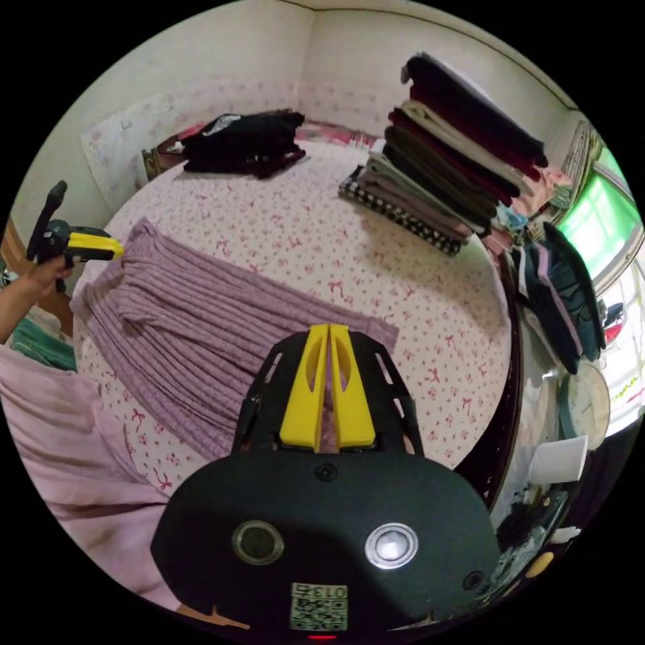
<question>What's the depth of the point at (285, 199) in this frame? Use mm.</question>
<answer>451 millimeters</answer>
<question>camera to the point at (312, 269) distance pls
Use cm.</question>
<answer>36.0 centimeters</answer>
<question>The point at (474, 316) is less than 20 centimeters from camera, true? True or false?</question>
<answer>False</answer>
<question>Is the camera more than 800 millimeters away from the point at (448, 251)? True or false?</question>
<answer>False</answer>
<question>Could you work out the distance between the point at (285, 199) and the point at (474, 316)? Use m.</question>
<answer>0.601 meters</answer>
